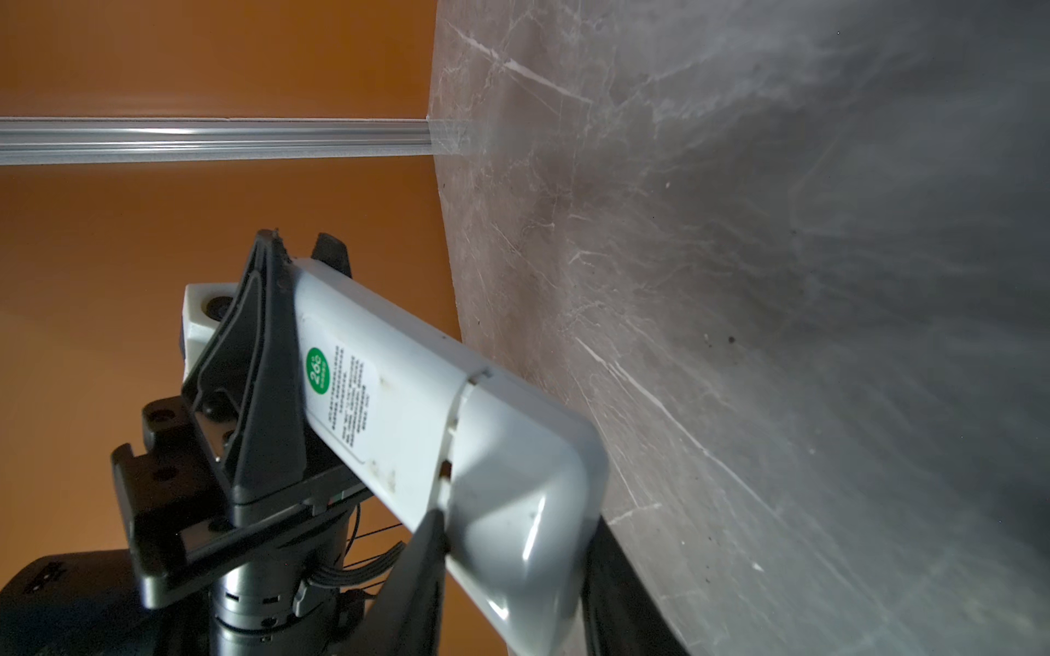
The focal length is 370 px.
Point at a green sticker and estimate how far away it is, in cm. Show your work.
Location: (319, 374)
Edge pixels: (313, 348), (322, 393)
Size in the image = sqrt((322 - 313)^2 + (393 - 348)^2) = 46 px
Real size: about 1.4 cm
Distance from the camera = focal length * real size / size in the image = 370 * 1.4 / 46 = 11.3 cm
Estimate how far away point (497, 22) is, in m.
0.27
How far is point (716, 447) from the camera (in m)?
0.13
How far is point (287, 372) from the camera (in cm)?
12.5
